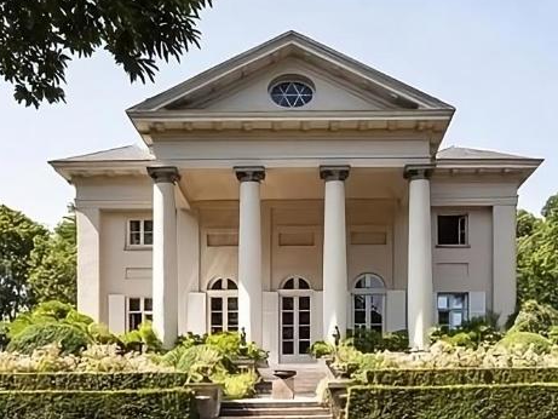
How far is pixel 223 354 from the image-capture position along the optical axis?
19682 millimetres

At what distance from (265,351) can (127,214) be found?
7.81 meters

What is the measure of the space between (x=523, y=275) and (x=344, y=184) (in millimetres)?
22870

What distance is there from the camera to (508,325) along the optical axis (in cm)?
2518

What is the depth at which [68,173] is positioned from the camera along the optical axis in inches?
1053

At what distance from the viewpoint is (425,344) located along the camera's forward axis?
73.0ft

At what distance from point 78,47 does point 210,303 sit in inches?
814

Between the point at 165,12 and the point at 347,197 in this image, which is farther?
the point at 347,197

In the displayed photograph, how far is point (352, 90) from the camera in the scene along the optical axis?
24.2 metres

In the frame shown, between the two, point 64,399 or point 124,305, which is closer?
point 64,399

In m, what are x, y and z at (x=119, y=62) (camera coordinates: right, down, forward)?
(-1.25, -1.15, 6.07)

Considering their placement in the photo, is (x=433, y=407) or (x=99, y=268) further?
(x=99, y=268)

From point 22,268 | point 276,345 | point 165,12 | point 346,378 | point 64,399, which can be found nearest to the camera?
point 165,12

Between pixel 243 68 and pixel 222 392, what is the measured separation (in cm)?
1099

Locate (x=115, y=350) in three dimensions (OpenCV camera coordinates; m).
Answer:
(-4.35, 3.76, 20.20)

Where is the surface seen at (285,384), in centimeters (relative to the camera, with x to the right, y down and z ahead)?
(16, 452, 1950)

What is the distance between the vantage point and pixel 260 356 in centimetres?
2119

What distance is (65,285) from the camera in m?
44.4

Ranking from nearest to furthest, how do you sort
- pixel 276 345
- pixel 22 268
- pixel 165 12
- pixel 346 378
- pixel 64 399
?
pixel 165 12 → pixel 64 399 → pixel 346 378 → pixel 276 345 → pixel 22 268

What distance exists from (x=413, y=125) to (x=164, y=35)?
1820 cm

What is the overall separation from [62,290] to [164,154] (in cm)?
2321

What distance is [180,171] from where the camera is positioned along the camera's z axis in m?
23.8

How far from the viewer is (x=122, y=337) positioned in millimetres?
23726
